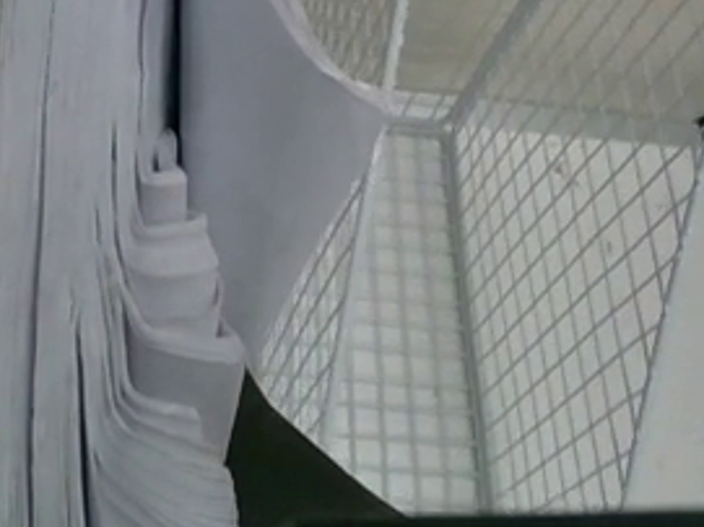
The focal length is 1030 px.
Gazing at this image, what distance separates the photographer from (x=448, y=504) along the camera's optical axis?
1.374 ft

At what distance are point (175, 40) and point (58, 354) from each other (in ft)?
0.102

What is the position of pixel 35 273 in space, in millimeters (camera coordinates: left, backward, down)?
(21, -65, 1)

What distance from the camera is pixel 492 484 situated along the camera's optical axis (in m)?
0.425

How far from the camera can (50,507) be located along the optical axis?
2.46 inches

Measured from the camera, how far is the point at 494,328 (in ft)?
1.491

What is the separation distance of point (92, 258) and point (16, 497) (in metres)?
0.016

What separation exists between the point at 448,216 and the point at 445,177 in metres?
0.021

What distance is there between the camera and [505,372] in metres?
0.445

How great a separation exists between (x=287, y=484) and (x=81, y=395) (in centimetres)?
2.7

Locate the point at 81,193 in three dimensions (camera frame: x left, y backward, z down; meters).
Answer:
(0.018, -0.066, -0.005)

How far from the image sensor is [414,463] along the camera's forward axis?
42.3cm

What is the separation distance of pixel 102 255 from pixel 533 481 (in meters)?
0.376

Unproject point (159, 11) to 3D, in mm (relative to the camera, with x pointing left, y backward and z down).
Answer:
(15, -78, -20)

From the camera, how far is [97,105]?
6.7 cm

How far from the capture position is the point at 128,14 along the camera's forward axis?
69mm

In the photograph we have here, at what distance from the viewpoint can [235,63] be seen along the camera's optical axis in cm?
8.3
